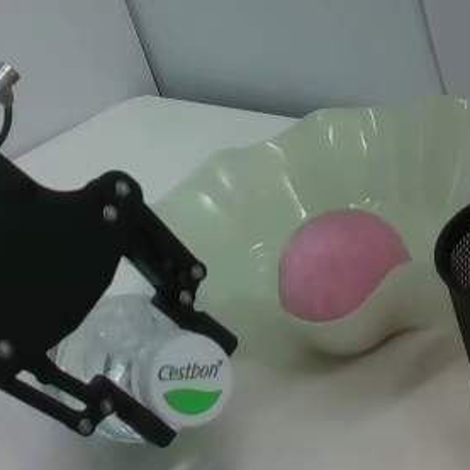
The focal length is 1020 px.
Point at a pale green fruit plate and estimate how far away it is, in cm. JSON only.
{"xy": [423, 168], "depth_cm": 59.0}
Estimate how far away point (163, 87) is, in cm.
99.8
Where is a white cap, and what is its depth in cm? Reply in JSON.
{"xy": [185, 380], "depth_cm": 39.3}
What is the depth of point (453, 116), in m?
0.57
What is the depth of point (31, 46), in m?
0.93
